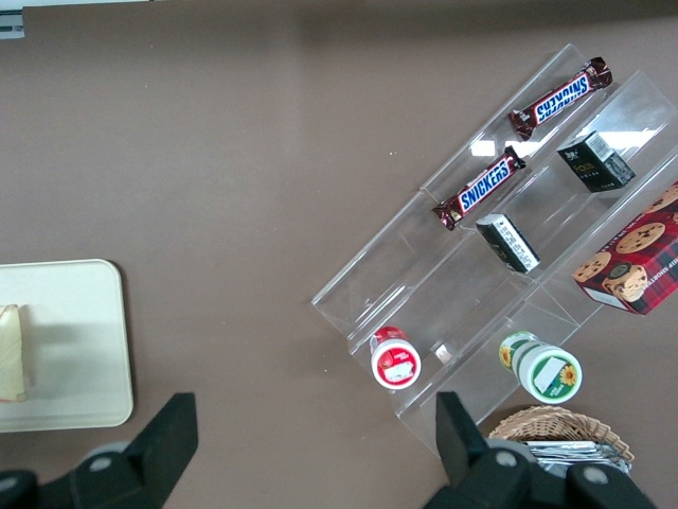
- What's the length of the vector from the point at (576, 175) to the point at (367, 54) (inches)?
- 13.0 inches
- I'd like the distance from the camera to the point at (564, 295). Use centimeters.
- 52.5 centimeters
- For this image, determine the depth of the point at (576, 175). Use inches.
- 21.9 inches
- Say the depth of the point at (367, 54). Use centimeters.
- 60.1 centimeters
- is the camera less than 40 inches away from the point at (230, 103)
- Yes
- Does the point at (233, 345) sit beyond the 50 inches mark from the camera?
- No
